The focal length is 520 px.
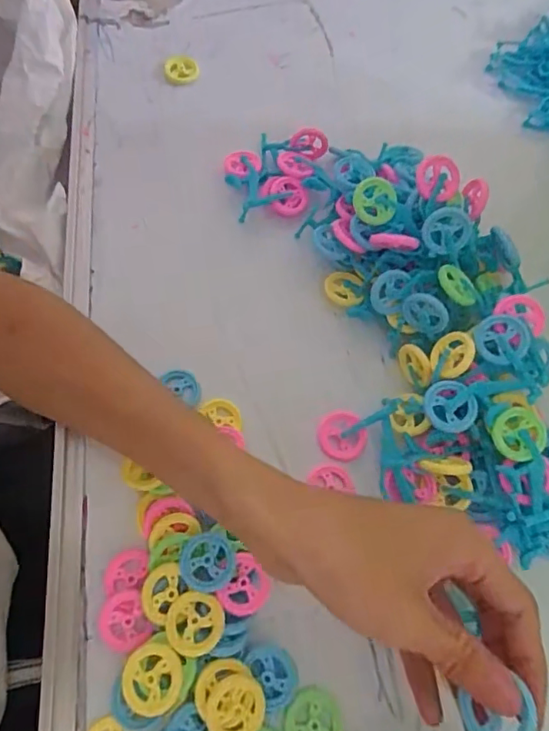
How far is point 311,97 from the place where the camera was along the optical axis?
1.478ft

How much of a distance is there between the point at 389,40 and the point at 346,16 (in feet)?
0.16

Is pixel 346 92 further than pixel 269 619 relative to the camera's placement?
Yes

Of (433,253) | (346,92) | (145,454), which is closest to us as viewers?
(145,454)

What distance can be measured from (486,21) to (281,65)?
228 millimetres

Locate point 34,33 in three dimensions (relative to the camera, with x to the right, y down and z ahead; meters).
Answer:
(-0.200, -0.277, 0.408)

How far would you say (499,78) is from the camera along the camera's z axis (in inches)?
18.56

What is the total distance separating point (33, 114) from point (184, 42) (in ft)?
0.54

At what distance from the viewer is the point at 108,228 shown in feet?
1.25

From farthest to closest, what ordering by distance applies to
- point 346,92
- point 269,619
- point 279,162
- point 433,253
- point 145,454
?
point 346,92 → point 279,162 → point 433,253 → point 269,619 → point 145,454

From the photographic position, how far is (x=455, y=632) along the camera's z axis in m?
0.23

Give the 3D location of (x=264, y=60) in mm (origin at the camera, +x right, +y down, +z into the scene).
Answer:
(-10, -275, 449)

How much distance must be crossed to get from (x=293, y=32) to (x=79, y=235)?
0.950 feet

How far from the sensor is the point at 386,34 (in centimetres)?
49.4

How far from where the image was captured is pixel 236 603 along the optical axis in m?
0.28

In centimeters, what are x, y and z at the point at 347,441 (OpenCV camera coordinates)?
(4.4, 4.6, 32.7)

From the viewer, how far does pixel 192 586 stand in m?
0.28

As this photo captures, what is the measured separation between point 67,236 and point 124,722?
0.982ft

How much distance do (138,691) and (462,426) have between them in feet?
0.72

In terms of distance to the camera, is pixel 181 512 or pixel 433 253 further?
pixel 433 253

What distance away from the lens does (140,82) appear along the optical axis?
43.2 centimetres

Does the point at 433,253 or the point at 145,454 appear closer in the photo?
the point at 145,454

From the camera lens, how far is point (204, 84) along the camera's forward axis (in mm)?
440
